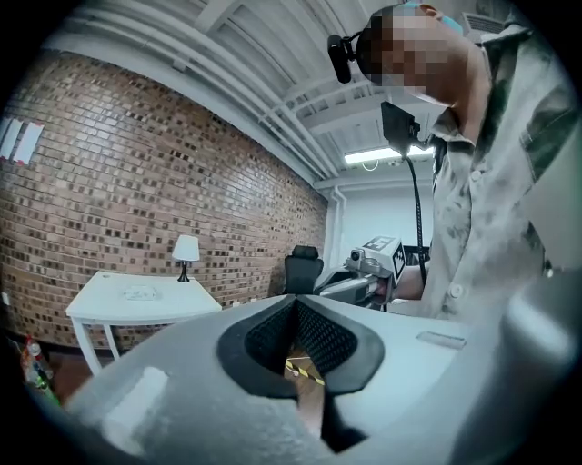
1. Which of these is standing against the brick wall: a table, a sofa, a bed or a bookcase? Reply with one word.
Table
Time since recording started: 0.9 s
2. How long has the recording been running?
0.9 seconds
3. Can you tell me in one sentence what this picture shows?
A wide fisheye view from a gripper shows a person in a patterned shirt holding a device in a room with a brick wall, a white table, a small lamp and a dark office chair.
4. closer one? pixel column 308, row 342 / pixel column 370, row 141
pixel column 308, row 342
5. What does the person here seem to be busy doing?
They seem to be operating hand-held gripper equipment while wearing a head-mounted device, though the exact task isn't clear.
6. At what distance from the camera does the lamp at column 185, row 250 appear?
About 2.8 ft.
